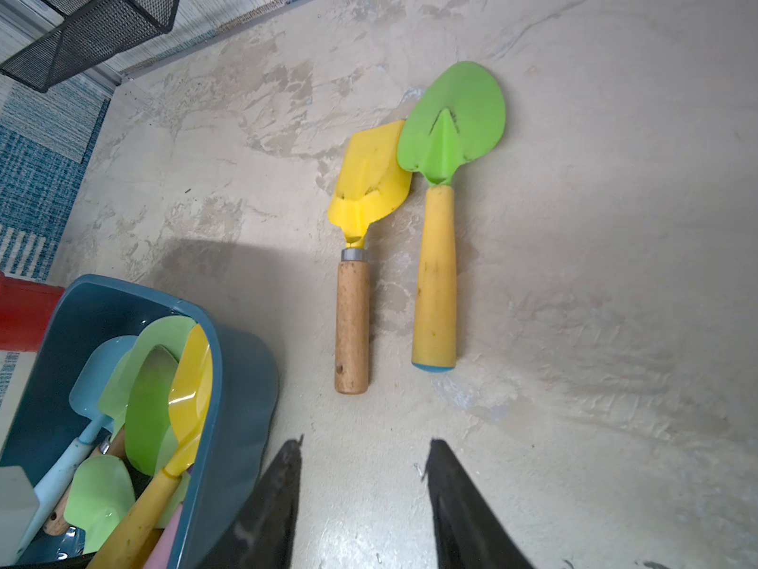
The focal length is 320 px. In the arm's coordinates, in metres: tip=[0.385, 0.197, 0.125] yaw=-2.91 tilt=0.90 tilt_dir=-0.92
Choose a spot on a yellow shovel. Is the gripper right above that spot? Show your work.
Yellow shovel: pixel (191, 388)
Going straight down, the gripper lands at: (450, 435)
Error right in the image ~ -0.199 m
Error up in the image ~ 0.025 m
Image right, in the arm's axes = (cos(yaw), sin(yaw)) = (cos(-2.91), sin(-2.91)) = (-0.973, -0.230)
Image up, in the arm's axes = (-sin(yaw), cos(yaw)) = (0.230, -0.973)
Move = error right * image right + error up * image up = -0.199 * (-0.973, -0.230) + 0.025 * (0.230, -0.973) = (0.199, 0.021) m
Target = tip + move = (0.385, 0.197) + (0.199, 0.021) = (0.584, 0.218) m
Distance to move = sqrt(0.199**2 + 0.021**2) = 0.200 m
Lined up (within 0.02 m)? 0.200 >= 0.02, so no
